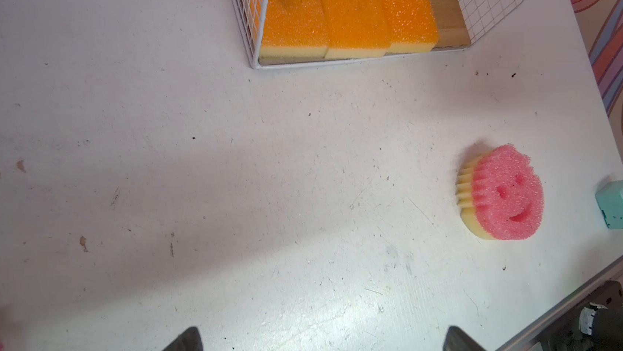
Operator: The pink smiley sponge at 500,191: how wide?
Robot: Roughly 10.5 cm.
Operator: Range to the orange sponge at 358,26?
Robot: Looks like 24.6 cm.
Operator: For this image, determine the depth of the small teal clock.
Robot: Approximately 39.5 cm.
